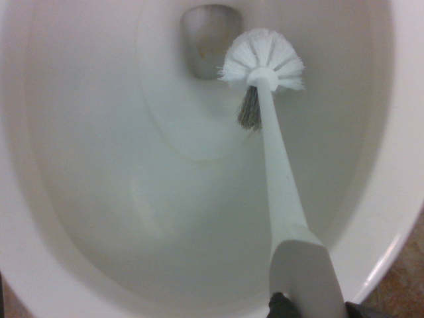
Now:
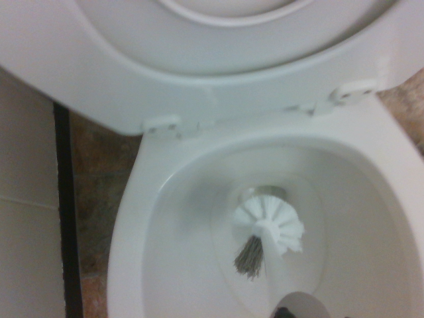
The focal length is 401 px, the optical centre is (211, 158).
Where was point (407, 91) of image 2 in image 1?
out of view
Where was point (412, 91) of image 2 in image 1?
out of view
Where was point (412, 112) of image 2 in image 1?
out of view
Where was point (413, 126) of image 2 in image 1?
out of view
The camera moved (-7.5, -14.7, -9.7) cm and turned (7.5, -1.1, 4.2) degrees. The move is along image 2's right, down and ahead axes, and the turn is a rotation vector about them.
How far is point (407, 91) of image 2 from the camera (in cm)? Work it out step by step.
Same point in image 1: out of view, so can't triangulate
Depth ≈ 69.1 cm
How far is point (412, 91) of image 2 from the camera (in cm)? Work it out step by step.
Same point in image 1: out of view, so can't triangulate
Depth ≈ 69.0 cm
